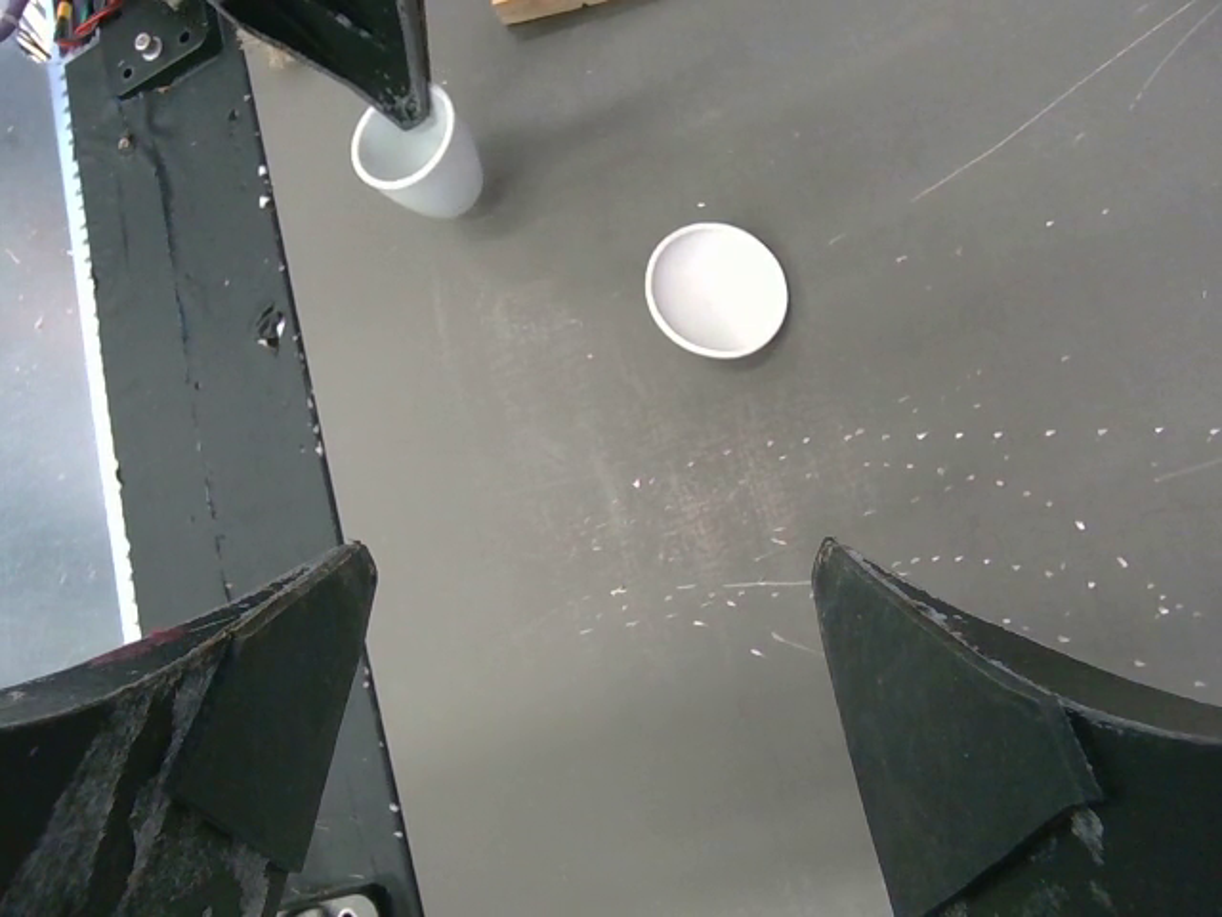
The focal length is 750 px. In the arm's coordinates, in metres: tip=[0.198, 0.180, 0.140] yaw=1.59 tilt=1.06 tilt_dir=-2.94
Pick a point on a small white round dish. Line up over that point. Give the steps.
Small white round dish: at (715, 281)
Going straight down, the gripper lands at: (704, 575)
Error right in the image ≈ 0.007 m
Error up in the image ≈ 0.107 m
Image right, in the arm's axes = (cos(yaw), sin(yaw)) = (cos(1.59), sin(1.59)) = (-0.019, 1.000)
Image up, in the arm's axes = (-sin(yaw), cos(yaw)) = (-1.000, -0.019)
Move = error right × image right + error up × image up = 0.007 × (-0.019, 1.000) + 0.107 × (-1.000, -0.019) = (-0.107, 0.005) m
Target = tip + move = (0.198, 0.180) + (-0.107, 0.005) = (0.091, 0.185) m
Length of the move = √((-0.107)² + 0.005²) = 0.107 m
Lined up to begin with (within 0.02 m)? 0.107 ≥ 0.02, so no
